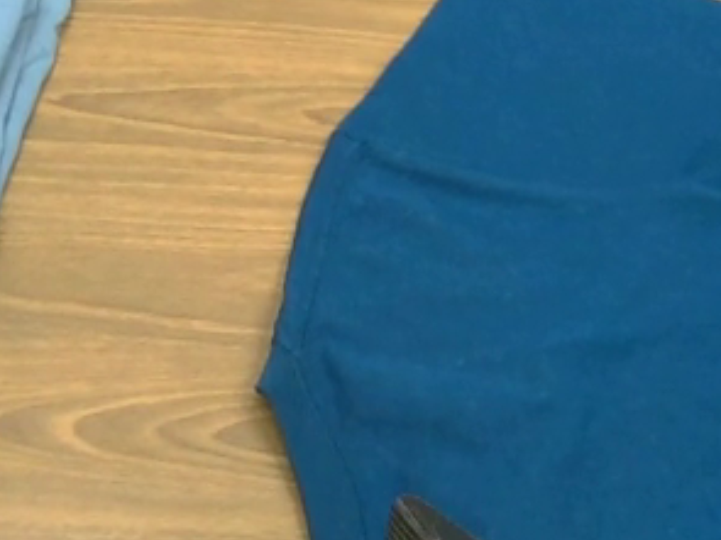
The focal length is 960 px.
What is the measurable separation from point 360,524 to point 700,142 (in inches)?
10.65

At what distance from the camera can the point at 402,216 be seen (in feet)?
1.49

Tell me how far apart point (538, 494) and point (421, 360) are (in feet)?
0.24

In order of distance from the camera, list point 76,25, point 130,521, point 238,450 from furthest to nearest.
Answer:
point 76,25, point 238,450, point 130,521

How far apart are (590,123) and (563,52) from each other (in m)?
0.04

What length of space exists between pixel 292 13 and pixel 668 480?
11.42 inches

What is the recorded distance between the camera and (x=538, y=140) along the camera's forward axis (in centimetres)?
49.3

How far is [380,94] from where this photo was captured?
1.605 ft

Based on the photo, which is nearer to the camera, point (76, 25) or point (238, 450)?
point (238, 450)

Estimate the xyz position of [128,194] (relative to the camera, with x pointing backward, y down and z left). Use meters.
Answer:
(-0.431, -0.034, 0.105)

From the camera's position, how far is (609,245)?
1.537 ft

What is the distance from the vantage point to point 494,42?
52.2 centimetres

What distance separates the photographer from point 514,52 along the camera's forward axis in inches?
20.51

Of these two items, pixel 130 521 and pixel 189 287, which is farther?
pixel 189 287

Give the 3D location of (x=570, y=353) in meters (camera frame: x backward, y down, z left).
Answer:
(-0.432, 0.037, -0.090)

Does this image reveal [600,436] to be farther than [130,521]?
Yes

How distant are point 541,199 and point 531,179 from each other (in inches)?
0.45

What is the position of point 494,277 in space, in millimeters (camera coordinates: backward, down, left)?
(-446, 5, -59)

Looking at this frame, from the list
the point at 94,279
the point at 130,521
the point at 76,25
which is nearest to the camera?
the point at 130,521

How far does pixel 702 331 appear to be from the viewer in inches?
17.88

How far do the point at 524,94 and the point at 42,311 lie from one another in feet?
0.86

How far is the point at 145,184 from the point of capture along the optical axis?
436 mm

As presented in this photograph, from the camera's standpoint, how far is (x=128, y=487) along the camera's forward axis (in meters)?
0.36
